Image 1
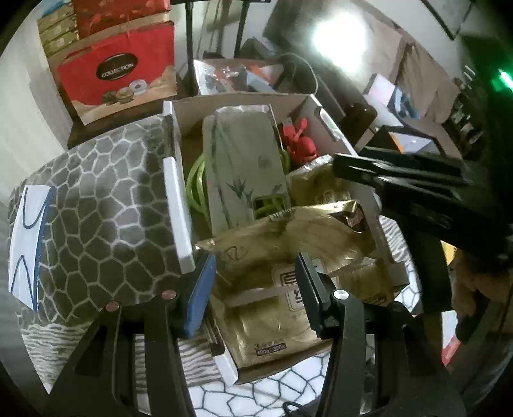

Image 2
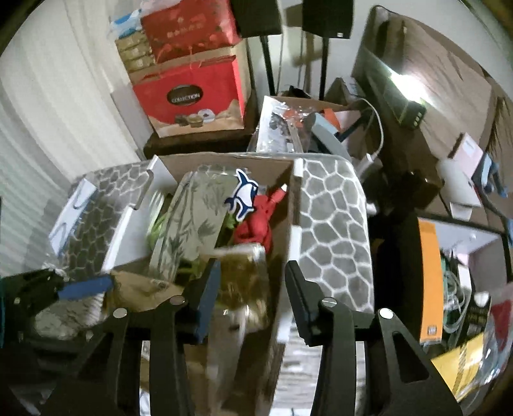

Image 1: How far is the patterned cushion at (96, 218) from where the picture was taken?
Close to 168 mm.

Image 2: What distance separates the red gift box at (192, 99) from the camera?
The red gift box at (192, 99) sits about 505 mm away.

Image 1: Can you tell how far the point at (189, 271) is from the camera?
113 mm, roughly.

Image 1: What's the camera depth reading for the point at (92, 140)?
Roughly 199 mm.

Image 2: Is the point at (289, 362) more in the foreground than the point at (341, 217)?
yes

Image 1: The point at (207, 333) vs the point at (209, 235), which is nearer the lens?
the point at (207, 333)

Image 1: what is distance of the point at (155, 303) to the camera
It's roughly 67 mm from the lens.

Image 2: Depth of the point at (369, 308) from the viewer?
That's 169 mm.

